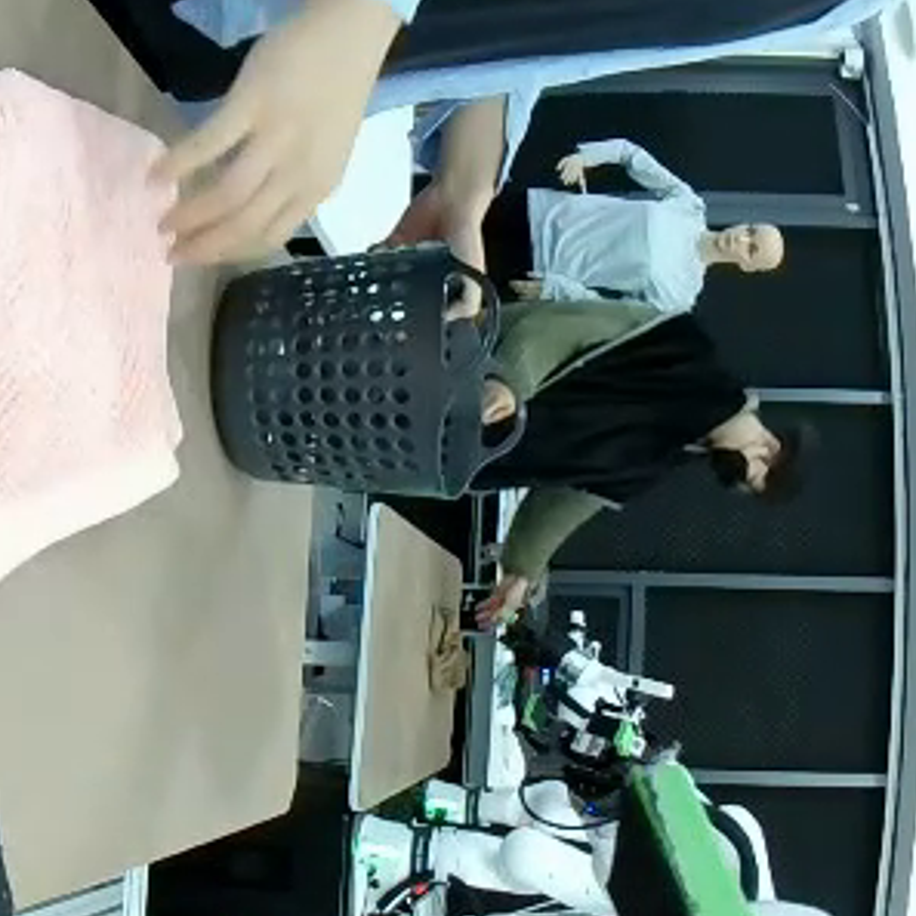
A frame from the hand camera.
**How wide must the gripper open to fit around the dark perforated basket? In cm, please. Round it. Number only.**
25

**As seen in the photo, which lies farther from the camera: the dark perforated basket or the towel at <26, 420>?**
dark perforated basket

